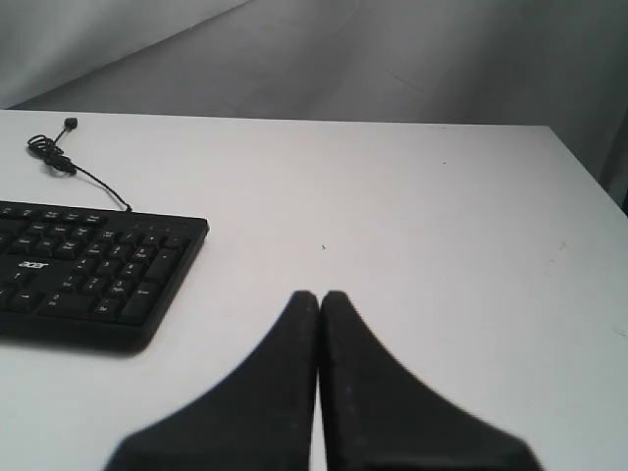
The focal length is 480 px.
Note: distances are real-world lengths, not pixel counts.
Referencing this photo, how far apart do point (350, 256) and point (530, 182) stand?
0.24 m

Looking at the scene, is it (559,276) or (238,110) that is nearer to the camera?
(559,276)

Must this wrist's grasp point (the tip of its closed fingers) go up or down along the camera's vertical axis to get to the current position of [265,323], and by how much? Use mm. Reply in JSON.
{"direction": "down", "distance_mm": 42}

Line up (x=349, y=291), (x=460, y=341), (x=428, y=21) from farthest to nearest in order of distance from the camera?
(x=428, y=21)
(x=349, y=291)
(x=460, y=341)

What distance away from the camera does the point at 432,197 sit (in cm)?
49.2

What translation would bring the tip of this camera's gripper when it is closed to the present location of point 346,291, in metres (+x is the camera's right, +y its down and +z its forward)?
(0.024, 0.025, 0.250)

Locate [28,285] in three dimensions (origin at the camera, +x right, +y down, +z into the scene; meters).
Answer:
(-0.199, 0.049, 0.343)

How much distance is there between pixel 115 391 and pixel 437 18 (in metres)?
0.73

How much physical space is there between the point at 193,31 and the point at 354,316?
818 mm

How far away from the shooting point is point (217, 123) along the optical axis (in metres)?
0.64

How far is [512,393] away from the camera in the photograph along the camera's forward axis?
0.30 m

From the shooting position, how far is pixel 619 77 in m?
0.83

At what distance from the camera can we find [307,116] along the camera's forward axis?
89.4 centimetres

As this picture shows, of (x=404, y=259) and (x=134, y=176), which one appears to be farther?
(x=134, y=176)

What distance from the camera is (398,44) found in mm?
820

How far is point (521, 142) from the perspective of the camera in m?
0.61

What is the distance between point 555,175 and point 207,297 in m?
0.41

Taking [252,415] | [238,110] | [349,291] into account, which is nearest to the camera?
[252,415]

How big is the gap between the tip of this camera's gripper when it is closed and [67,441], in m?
0.22

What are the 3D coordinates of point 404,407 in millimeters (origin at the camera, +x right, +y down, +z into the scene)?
(12, 26, 66)

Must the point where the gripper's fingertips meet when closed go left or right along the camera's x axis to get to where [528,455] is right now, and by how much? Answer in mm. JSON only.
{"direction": "right", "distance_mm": 22}

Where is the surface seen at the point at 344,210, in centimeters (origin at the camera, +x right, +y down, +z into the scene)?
(3.1, -0.5, 46.7)

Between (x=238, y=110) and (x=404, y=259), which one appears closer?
(x=404, y=259)

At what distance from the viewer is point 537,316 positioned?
0.35 metres

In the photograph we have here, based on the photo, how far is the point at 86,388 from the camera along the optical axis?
0.960 feet

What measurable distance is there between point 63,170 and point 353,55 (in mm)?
511

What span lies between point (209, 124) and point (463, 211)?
349mm
